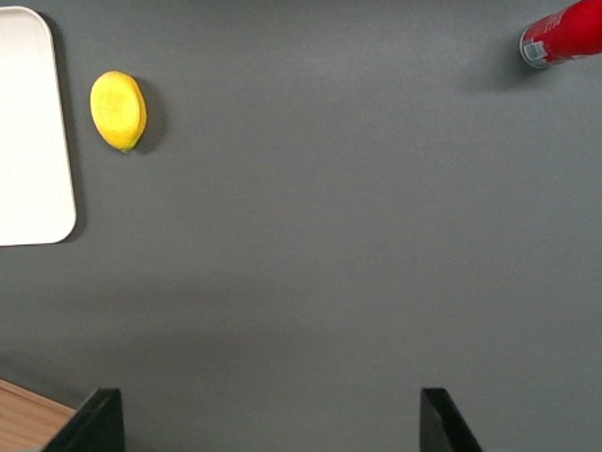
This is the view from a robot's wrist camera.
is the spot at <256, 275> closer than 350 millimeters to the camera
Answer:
No
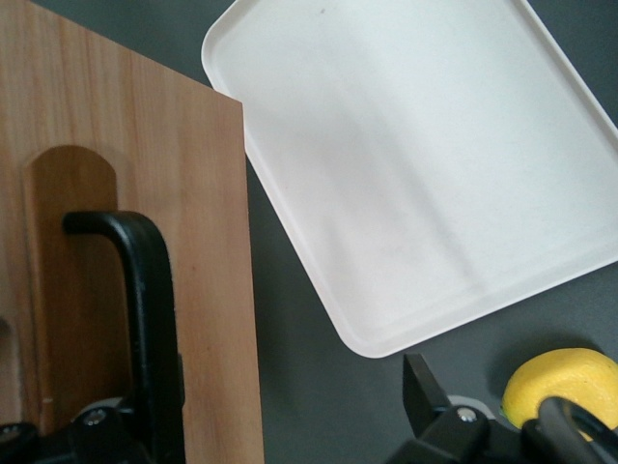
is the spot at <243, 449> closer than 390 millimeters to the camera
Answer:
Yes
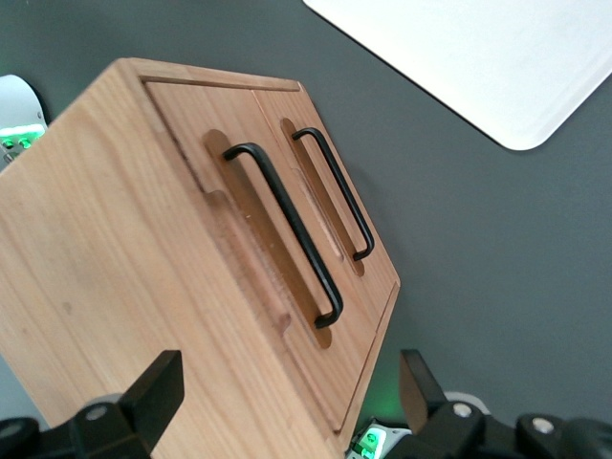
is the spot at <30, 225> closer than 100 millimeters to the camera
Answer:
No
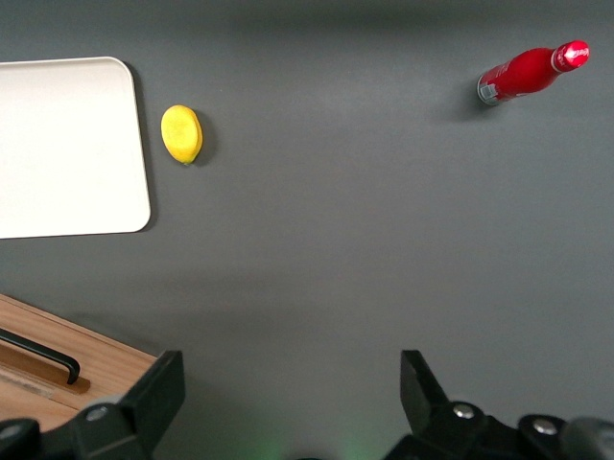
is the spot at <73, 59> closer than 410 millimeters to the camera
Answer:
No
